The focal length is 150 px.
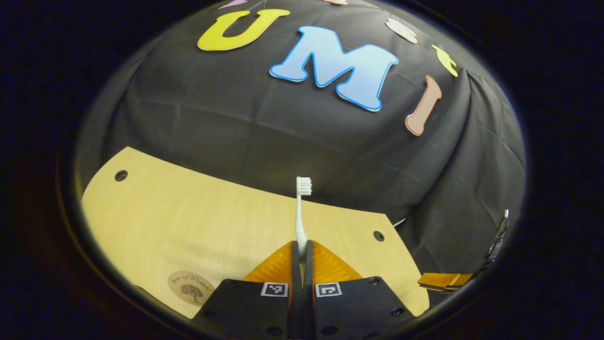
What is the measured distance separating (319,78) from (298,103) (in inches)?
5.20

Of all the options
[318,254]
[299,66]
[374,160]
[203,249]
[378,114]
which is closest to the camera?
[318,254]

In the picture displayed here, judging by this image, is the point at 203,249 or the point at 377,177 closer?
the point at 203,249

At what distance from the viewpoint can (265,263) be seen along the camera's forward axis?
88 mm

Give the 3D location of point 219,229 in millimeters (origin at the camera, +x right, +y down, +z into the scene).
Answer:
(-200, 155, 303)

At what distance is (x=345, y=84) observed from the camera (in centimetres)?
43.7

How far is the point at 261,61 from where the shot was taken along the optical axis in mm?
388

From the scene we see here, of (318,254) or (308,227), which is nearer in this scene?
(318,254)

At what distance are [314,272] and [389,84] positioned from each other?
0.691m

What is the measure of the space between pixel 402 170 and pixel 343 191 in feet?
1.119

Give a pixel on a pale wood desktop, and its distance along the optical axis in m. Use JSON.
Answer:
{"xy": [189, 222], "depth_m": 0.276}

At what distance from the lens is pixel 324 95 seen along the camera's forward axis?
0.463 metres

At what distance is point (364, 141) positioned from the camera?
56.0cm

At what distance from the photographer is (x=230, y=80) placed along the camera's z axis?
0.407 meters

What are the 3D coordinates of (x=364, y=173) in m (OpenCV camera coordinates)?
(0.278, 0.001, 0.634)

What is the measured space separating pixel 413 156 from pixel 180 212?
0.966 m

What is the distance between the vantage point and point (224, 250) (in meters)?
0.262

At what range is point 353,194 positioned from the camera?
685 millimetres
